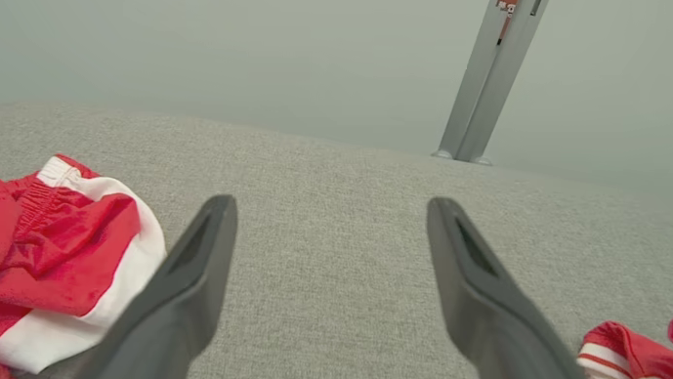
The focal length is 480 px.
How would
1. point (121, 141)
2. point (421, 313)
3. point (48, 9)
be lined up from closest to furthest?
point (421, 313) → point (121, 141) → point (48, 9)

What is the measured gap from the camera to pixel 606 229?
1.269 feet

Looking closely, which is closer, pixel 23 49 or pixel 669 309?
pixel 669 309

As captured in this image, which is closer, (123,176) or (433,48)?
(123,176)

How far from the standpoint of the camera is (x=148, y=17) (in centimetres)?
65.6

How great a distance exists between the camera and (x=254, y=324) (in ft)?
0.77

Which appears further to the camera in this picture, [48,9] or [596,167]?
[596,167]

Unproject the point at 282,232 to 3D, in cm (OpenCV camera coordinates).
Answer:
(-3.4, 2.7, 29.8)

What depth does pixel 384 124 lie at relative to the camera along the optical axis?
748mm

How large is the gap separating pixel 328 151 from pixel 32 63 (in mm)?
547

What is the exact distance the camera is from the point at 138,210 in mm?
260

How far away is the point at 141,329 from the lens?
0.07 meters

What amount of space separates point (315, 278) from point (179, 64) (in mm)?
533

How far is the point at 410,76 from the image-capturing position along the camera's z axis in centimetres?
70.8

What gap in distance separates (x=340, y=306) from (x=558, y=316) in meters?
0.13

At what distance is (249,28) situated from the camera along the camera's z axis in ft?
2.19

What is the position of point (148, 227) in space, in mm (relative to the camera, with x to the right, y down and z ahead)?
(-99, 20, 248)

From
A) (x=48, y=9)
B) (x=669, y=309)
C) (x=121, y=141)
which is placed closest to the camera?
(x=669, y=309)

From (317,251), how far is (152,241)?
0.10 metres

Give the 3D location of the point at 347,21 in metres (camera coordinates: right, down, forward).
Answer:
(0.015, -0.235, 0.665)

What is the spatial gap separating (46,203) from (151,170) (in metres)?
0.09

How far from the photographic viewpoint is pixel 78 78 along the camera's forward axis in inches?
27.62

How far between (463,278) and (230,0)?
65.0cm
